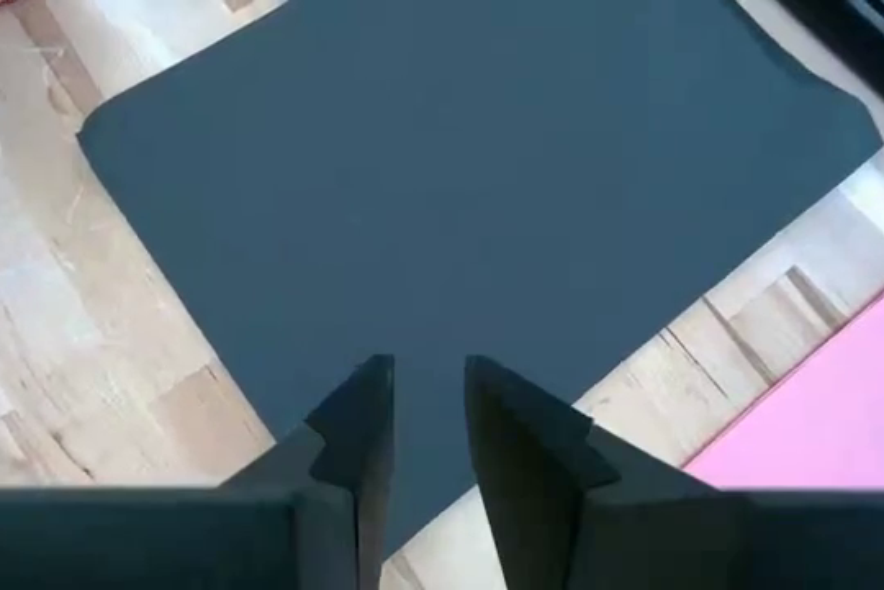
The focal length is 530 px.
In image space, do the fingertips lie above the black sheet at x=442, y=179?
No.
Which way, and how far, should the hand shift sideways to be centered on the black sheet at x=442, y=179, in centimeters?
Approximately 1.5 centimeters to the right.
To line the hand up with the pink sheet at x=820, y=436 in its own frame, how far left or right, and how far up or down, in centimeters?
Move 16.9 centimeters to the right and 7.5 centimeters down.
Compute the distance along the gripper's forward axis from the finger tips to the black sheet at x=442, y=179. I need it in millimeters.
Approx. 148 millimeters.
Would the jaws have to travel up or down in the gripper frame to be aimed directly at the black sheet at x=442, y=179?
It's up.
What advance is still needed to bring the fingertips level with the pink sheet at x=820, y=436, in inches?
Still 3.4 inches.
